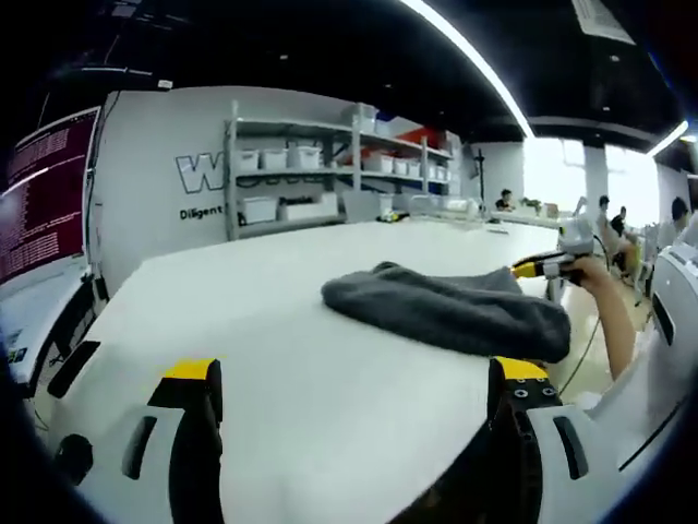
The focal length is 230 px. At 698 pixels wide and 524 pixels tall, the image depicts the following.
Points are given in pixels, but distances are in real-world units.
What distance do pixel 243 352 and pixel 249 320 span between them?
0.085m

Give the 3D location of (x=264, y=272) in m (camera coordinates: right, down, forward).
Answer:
(-0.232, 0.027, 0.572)

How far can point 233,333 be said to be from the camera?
11.55 inches

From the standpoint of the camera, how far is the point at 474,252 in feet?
2.251

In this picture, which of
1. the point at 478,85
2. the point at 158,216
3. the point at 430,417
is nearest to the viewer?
the point at 430,417

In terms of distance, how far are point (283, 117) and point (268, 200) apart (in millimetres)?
1308

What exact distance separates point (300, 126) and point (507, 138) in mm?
5724

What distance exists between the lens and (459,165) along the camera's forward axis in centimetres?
508.1

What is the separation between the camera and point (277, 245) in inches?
36.24

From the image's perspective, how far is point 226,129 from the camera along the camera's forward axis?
216.8 cm

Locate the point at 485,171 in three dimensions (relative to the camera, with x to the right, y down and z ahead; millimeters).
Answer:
(3825, -2610, 5547)

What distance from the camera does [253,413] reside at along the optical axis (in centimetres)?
16.5

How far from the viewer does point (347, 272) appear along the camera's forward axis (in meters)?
0.548

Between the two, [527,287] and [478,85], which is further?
[478,85]

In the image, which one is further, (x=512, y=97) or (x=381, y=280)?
(x=512, y=97)

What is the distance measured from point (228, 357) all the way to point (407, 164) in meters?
3.819

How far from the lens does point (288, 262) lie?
650 mm

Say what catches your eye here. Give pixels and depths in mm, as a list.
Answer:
- grey towel [447, 311]: 268 mm
